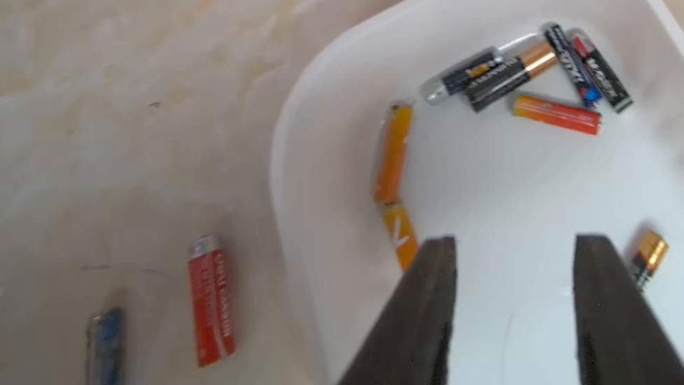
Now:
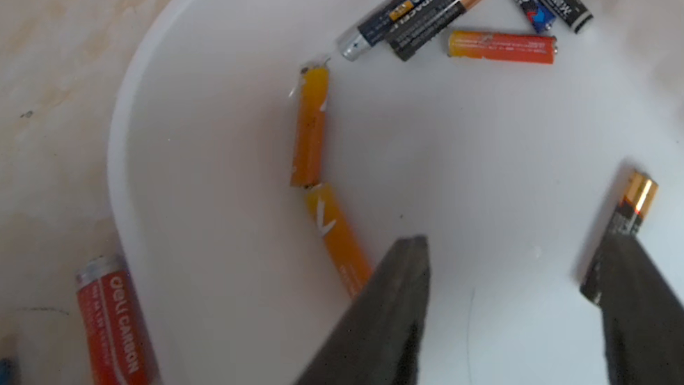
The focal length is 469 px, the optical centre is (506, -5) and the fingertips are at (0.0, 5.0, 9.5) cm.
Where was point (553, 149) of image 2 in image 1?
[588, 204]
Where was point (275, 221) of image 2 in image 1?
[359, 229]
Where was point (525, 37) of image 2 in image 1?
[576, 110]
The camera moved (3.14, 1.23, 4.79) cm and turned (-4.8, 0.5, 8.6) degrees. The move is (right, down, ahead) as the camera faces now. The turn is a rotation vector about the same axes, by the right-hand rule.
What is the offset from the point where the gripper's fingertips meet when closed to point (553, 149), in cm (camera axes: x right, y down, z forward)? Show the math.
In image 1: (588, 204)
Lens distortion: small
With the camera's turn undone = (588, 204) rotated by (4.8, -0.5, -8.6) degrees = (608, 145)
Shift in x = 608 - 553 = 55 px
Pixels from centre = 608 - 506 = 102 px
Depth = (focal length * move right - pixels from centre * move ahead) / shift = (469 * 3.14 - 102 * 4.79) / 55 = (1472.66 - 488.58) / 55 = 984.08 / 55 = 17.9 cm
Right of the camera ≈ 1.8 cm
Down from the camera ≈ 5.5 cm
From the fingertips = (right, down, depth) - fingertips = (1.8, 5.5, 17.9) - (0.0, 5.0, 9.5) = (1.8, 0.5, 8.4) cm
Would the fingertips close on that exact spot? no
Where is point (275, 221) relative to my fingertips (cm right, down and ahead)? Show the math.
In image 1: (359, 229)
Lens distortion: small
With the camera's turn undone = (359, 229) rotated by (4.8, -0.5, -8.6) degrees = (393, 201)
Shift in x = 393 - 275 = 118 px
Pixels from centre = 393 - 506 = -113 px
Depth = (focal length * move right - pixels from centre * move ahead) / shift = (469 * 3.14 - (-113) * 4.79) / 118 = (1472.66 - (-541.27)) / 118 = 2013.93 / 118 = 17.1 cm
Right of the camera ≈ -8.4 cm
Down from the camera ≈ 7.7 cm
From the fingertips = (right, down, depth) - fingertips = (-8.4, 7.7, 17.1) - (0.0, 5.0, 9.5) = (-8.4, 2.7, 7.6) cm
Would the fingertips close on that exact spot? no
